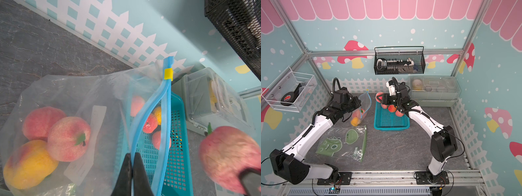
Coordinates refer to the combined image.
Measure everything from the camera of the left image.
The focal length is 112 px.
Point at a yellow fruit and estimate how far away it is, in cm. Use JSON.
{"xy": [28, 164], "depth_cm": 21.4}
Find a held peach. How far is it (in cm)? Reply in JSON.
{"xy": [228, 155], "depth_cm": 13.2}
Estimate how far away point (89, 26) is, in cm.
41.4
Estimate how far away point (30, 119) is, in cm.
24.9
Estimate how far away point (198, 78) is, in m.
0.480
